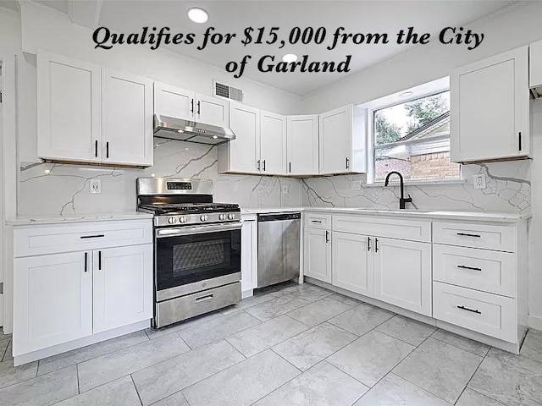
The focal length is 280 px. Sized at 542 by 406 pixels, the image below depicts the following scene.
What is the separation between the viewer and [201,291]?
248 centimetres

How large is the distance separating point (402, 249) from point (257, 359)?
4.98 feet

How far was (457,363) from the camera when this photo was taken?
1.79 m

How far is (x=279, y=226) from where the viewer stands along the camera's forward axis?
125 inches

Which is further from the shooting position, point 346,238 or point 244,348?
point 346,238

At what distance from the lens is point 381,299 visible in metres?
2.62

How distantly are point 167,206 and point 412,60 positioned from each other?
2.85 metres

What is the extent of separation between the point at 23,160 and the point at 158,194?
1.06 metres

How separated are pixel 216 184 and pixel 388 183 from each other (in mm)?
1984

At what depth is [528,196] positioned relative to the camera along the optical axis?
7.30ft

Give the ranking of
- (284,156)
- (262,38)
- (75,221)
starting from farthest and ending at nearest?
(284,156) → (262,38) → (75,221)

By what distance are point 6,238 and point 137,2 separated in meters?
2.15

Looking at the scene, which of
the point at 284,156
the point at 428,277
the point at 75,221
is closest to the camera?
the point at 75,221

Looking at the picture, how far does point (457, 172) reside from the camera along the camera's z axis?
2701mm

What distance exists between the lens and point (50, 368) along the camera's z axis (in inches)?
69.2

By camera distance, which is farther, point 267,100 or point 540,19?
point 267,100

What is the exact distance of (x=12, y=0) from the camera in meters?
2.11

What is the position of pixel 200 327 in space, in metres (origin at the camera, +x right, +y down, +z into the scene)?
(-0.58, 1.03, 2.30)

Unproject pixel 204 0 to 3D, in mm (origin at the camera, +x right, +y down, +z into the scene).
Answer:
(-518, -1581, 2182)

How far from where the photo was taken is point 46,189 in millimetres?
2305

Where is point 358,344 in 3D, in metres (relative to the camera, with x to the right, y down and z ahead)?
(0.63, 1.02, 2.02)

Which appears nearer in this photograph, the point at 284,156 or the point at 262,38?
the point at 262,38

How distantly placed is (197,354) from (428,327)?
71.7 inches
